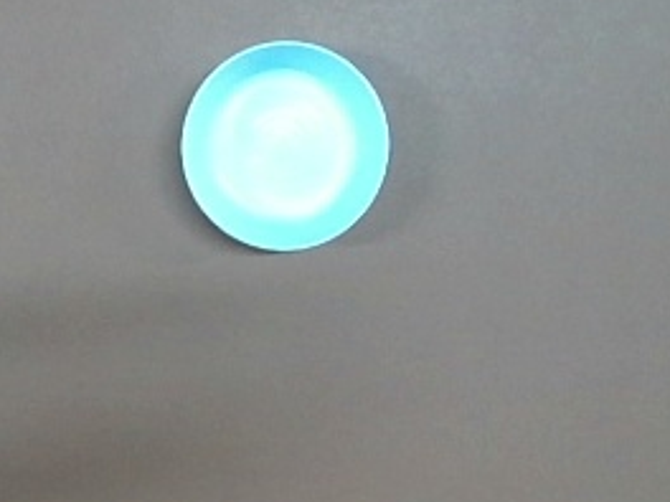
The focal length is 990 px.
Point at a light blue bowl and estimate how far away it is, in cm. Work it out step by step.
Pixel: (285, 133)
Edge pixels: (284, 41), (284, 249)
Apparent size = 249 − 41 = 208 px
Real size ≈ 12.4 cm
Distance from the camera = focal length × real size ÷ apparent size = 990 × 12.4 ÷ 208 = 59.0 cm
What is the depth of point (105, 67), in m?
0.602
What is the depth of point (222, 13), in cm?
59.3
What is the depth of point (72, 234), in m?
0.624
